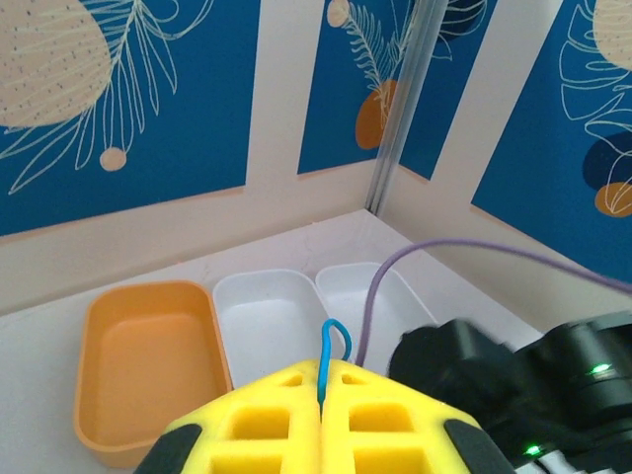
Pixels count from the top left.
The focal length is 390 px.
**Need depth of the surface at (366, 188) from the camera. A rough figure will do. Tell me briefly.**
1.00 m from the camera.

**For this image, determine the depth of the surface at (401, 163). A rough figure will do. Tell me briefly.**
Depth: 0.96 m.

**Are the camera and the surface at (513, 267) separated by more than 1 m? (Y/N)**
N

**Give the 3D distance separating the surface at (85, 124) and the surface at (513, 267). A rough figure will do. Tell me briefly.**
Just about 0.81 m.

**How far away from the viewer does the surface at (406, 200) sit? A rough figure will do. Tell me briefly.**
Roughly 0.98 m.

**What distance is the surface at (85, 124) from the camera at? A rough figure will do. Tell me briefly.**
Roughly 0.51 m.

